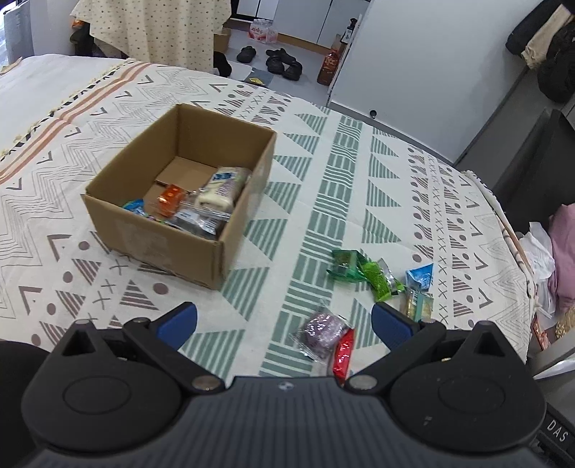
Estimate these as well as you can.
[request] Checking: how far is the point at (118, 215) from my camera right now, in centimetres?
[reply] 20.5
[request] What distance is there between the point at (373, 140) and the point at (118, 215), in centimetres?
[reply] 53.3
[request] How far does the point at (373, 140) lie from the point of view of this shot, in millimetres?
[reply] 553
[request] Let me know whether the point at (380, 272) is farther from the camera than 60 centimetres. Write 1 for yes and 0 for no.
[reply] 0
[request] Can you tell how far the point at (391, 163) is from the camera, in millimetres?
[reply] 521
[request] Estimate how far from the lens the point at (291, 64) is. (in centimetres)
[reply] 161.3
